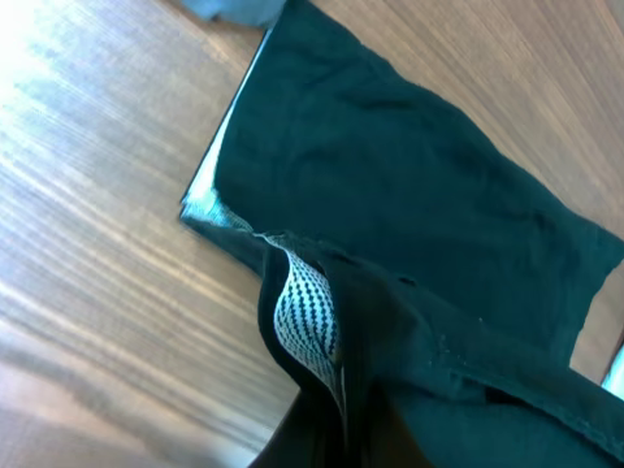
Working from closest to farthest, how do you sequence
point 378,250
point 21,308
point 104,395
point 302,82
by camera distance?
point 21,308 < point 104,395 < point 302,82 < point 378,250

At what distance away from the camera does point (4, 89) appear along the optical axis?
0.265 meters

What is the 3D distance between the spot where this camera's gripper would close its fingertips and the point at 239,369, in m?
0.265

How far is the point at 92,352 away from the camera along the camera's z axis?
0.299 metres

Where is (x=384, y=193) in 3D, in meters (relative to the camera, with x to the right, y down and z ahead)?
(0.065, -0.037, 0.376)

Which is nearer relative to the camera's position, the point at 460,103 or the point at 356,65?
the point at 356,65

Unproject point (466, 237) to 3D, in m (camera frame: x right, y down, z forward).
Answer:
(0.157, 0.003, 0.417)

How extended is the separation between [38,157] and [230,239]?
0.428 feet

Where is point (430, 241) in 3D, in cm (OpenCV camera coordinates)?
(11.5, 0.7, 39.9)

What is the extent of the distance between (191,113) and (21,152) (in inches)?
4.15

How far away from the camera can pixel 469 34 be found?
39.9 centimetres

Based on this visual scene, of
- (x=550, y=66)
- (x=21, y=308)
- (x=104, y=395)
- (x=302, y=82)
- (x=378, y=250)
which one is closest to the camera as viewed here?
(x=21, y=308)

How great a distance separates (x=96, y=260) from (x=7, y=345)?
7.2 cm

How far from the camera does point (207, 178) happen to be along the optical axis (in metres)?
0.315

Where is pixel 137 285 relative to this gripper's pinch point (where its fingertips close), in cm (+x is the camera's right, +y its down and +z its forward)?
(-12.9, 0.2, 21.0)

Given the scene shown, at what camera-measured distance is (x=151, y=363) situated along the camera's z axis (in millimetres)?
314

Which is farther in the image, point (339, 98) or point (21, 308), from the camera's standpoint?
point (339, 98)

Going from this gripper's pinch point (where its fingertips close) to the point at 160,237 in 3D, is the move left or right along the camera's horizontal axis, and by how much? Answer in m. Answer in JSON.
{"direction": "left", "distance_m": 0.113}

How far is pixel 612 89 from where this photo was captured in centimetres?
49.5

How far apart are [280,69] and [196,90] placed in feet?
0.213

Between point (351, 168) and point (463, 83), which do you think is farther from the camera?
point (463, 83)

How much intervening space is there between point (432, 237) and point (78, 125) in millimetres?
299

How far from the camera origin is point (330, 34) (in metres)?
0.336

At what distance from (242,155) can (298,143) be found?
0.151ft

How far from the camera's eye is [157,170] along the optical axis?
303 mm

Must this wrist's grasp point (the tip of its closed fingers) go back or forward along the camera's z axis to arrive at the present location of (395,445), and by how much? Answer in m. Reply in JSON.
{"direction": "back", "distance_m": 0.036}

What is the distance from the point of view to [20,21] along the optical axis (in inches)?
10.41
